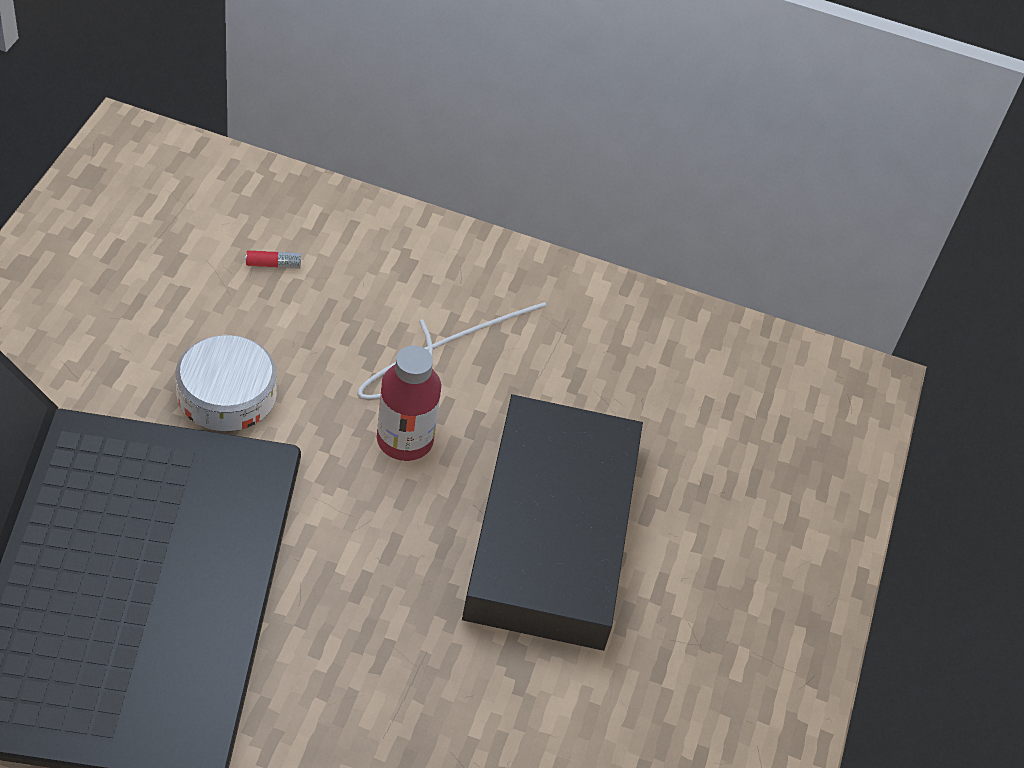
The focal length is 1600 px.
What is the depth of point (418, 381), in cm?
130.0
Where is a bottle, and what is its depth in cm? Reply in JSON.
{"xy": [409, 405], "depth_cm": 130.9}
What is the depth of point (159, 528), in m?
1.278
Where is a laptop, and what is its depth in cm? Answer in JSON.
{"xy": [130, 583], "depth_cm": 124.3}
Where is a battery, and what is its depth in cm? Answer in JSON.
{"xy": [273, 259], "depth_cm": 147.7}
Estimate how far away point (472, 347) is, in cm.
145.6
